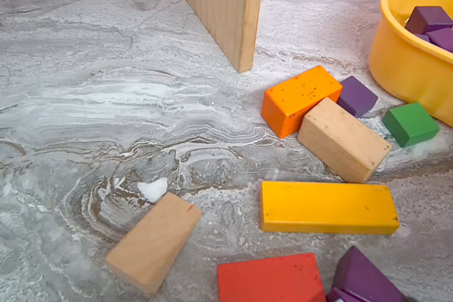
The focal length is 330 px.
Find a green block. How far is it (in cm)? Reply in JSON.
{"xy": [412, 127], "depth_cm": 26.7}
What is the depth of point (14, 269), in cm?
20.3
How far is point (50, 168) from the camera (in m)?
0.244
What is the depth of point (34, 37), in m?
0.327
